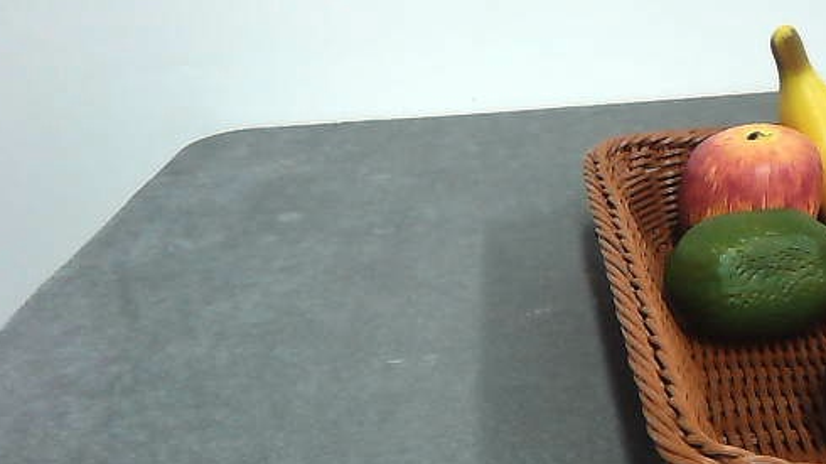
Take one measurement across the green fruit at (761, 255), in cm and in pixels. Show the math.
Physical size ≈ 5.5 cm
Endpoints: (761, 211), (761, 338)
Apparent size = 338 − 211 = 127 px
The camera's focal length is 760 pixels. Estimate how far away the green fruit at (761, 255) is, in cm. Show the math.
Distance from the camera = focal length × physical size / apparent size = 760 × 5.5 / 127 = 32.9 cm
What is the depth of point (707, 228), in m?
0.334
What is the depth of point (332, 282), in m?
0.446
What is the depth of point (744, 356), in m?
0.338
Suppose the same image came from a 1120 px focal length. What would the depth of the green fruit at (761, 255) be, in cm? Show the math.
Distance from the camera = focal length × physical size / apparent size = 1120 × 5.5 / 127 = 48.5 cm
